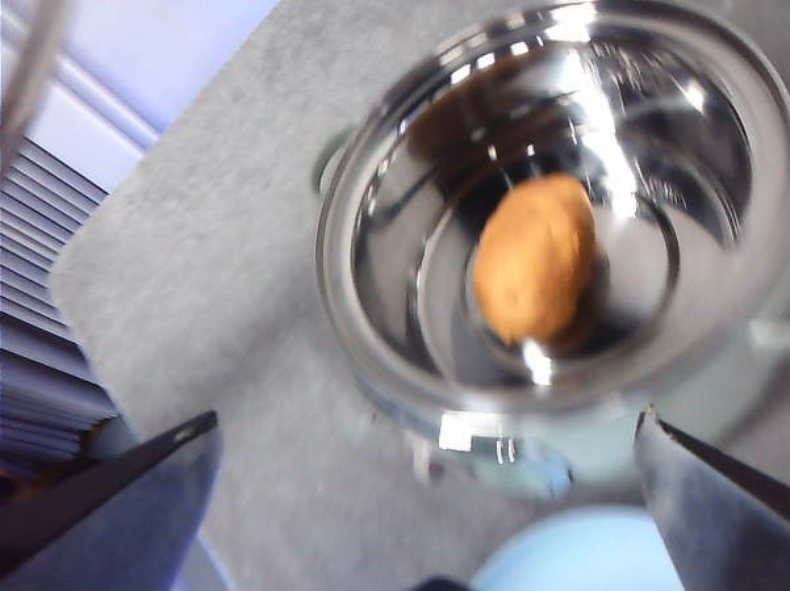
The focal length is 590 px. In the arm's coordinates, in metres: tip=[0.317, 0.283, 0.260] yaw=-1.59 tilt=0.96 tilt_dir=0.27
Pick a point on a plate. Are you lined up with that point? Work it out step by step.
Plate: at (592, 578)
Where the gripper would land, going straight down: (586, 568)
Offset right in the picture ≈ 0.002 m
Offset up in the picture ≈ -0.004 m
Picture right, in the arm's axes = (cos(yaw), sin(yaw)) = (cos(-1.59), sin(-1.59)) = (-0.019, -1.000)
Picture up, in the arm's axes = (-sin(yaw), cos(yaw)) = (1.000, -0.019)
Move = offset right × picture right + offset up × picture up = 0.002 × (-0.019, -1.000) + (-0.004) × (1.000, -0.019) = (-0.004, -0.002) m
Goal = tip + move = (0.317, 0.283) + (-0.004, -0.002) = (0.313, 0.281) m
Length of the move = √((-0.004)² + (-0.002)²) = 0.004 m
Lined up (within 0.02 m)? 0.004 < 0.02, so yes
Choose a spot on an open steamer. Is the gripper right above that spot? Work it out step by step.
Open steamer: at (396, 381)
Where the gripper would land, going straight down: (586, 568)
Offset right in the picture ≈ -0.060 m
Offset up in the picture ≈ 0.067 m
Picture right, in the arm's axes = (cos(yaw), sin(yaw)) = (cos(-1.59), sin(-1.59)) = (-0.019, -1.000)
Picture up, in the arm's axes = (-sin(yaw), cos(yaw)) = (1.000, -0.019)
Move = offset right × picture right + offset up × picture up = -0.060 × (-0.019, -1.000) + 0.067 × (1.000, -0.019) = (0.068, 0.059) m
Goal = tip + move = (0.317, 0.283) + (0.068, 0.059) = (0.385, 0.342) m
Length of the move = √(0.068² + 0.059²) = 0.090 m
Lined up (within 0.02 m)? 0.090 ≥ 0.02, so no
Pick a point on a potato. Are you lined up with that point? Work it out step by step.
Potato: at (533, 258)
Where the gripper would land, going straight down: (586, 568)
Offset right in the picture ≈ 0.005 m (measured parallel to the ground, though from here the point appears left of the landing spot)
Offset up in the picture ≈ 0.134 m
Picture right, in the arm's axes = (cos(yaw), sin(yaw)) = (cos(-1.59), sin(-1.59)) = (-0.019, -1.000)
Picture up, in the arm's axes = (-sin(yaw), cos(yaw)) = (1.000, -0.019)
Move = offset right × picture right + offset up × picture up = 0.005 × (-0.019, -1.000) + 0.134 × (1.000, -0.019) = (0.134, -0.008) m
Goal = tip + move = (0.317, 0.283) + (0.134, -0.008) = (0.451, 0.275) m
Length of the move = √(0.134² + (-0.008)²) = 0.134 m
Lined up (within 0.02 m)? 0.134 ≥ 0.02, so no
